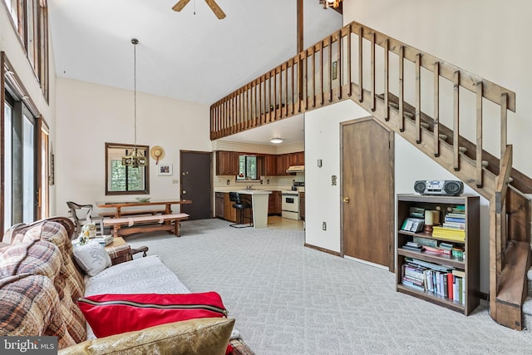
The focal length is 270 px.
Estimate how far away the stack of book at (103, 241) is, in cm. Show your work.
Edges: (90, 240), (113, 240)
True size: about 26.3 cm
Apparent size = 113 - 90 = 23 px
Distance = focal length * true size / apparent size = 270 * 26.3 / 23 = 308.7 cm
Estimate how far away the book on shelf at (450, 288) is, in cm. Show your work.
Edges: (450, 272), (450, 299)
True size: about 26.4 cm
Apparent size = 299 - 272 = 27 px
Distance = focal length * true size / apparent size = 270 * 26.4 / 27 = 264.0 cm
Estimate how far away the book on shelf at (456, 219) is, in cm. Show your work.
Edges: (444, 218), (465, 219)
True size: about 20.3 cm
Apparent size = sqrt((465 - 444)^2 + (219 - 218)^2) = 21 px
Distance = focal length * true size / apparent size = 270 * 20.3 / 21 = 261.0 cm
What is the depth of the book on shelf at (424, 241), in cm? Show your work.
Edges: (413, 239), (438, 243)
True size: about 27.3 cm
Apparent size = sqrt((438 - 413)^2 + (243 - 239)^2) = 25 px
Distance = focal length * true size / apparent size = 270 * 27.3 / 25 = 294.8 cm
